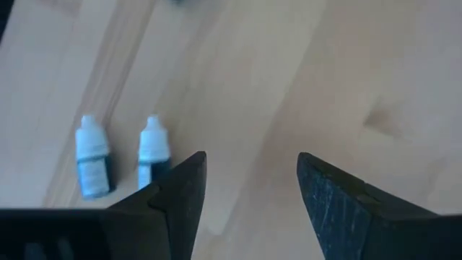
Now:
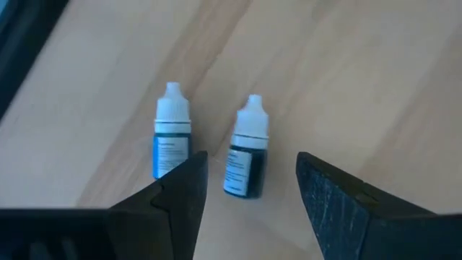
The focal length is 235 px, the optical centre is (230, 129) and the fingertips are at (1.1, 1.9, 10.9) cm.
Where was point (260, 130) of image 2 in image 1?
[159, 145]
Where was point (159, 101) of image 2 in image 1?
[76, 133]
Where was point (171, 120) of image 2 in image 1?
[88, 147]
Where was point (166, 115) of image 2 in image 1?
[83, 144]
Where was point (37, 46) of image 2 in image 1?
out of view
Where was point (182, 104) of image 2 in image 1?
[98, 131]
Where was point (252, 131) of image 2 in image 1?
[153, 147]
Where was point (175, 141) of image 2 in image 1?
[94, 164]
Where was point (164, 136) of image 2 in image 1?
[84, 161]
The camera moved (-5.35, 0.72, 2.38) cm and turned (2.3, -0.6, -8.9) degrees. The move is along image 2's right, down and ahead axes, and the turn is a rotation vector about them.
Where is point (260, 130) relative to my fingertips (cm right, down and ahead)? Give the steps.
Same point in image 1: (159, 145)
Lens distortion: small
With the camera's turn undone = (159, 145) rotated by (-2.3, 0.6, 8.9) degrees = (159, 143)
Disparity in x = 159 - 260 = -101 px
Pixels from centre = 159 - 230 = -71 px
Depth = (focal length × move right - pixels from centre × move ahead) / disparity = (235 × (-5.35) - (-71) × 2.38) / (-101) = (-1257.25 - (-168.98)) / (-101) = -1088.27 / (-101) = 10.8 cm
Right of the camera = (x - centre x) × depth / focal length = (260 - 230) × 10.8 / 235 = 1.4 cm
Down from the camera = (y - centre y) × depth / focal length = (130 - 129) × 10.8 / 235 = 0.0 cm
From the fingertips = (right, down, depth) - fingertips = (1.4, 0.0, 10.8) - (1.1, 1.9, 10.9) = (0.3, -1.9, -0.1) cm
Is that point where the fingertips would close? maybe
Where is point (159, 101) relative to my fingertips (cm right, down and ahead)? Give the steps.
Same point in image 1: (76, 133)
Lens distortion: small
With the camera's turn undone = (76, 133) rotated by (-2.3, 0.6, 8.9) degrees = (80, 119)
Disparity in x = 80 - 159 = -79 px
Pixels from centre = 80 - 230 = -150 px
Depth = (focal length × move right - pixels from centre × move ahead) / disparity = (235 × (-5.35) - (-150) × 2.38) / (-79) = (-1257.25 - (-357)) / (-79) = -900.25 / (-79) = 11.4 cm
Right of the camera = (x - centre x) × depth / focal length = (159 - 230) × 11.4 / 235 = -3.4 cm
Down from the camera = (y - centre y) × depth / focal length = (101 - 129) × 11.4 / 235 = -1.4 cm
From the fingertips = (right, down, depth) - fingertips = (-3.4, -1.4, 11.4) - (1.1, 1.9, 10.9) = (-4.5, -3.3, 0.5) cm
Is that point where the fingertips would close? no
